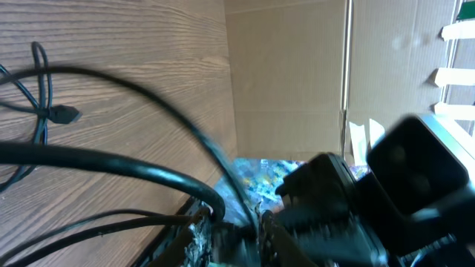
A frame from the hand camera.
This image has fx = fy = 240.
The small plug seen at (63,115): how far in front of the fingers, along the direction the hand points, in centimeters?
Approx. 23.6 centimeters

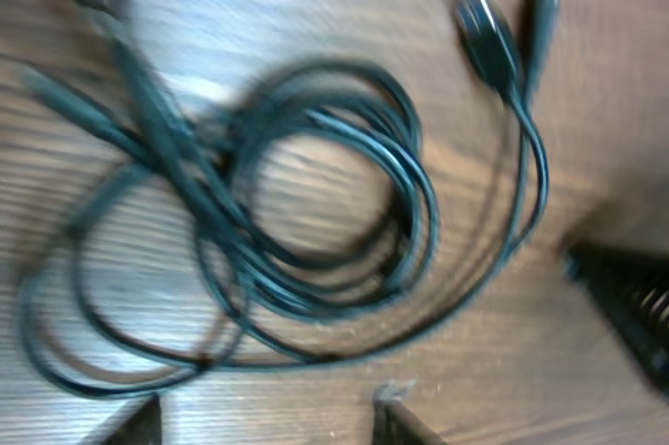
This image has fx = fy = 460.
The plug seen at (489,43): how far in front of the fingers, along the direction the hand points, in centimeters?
Approx. 13.7 centimeters

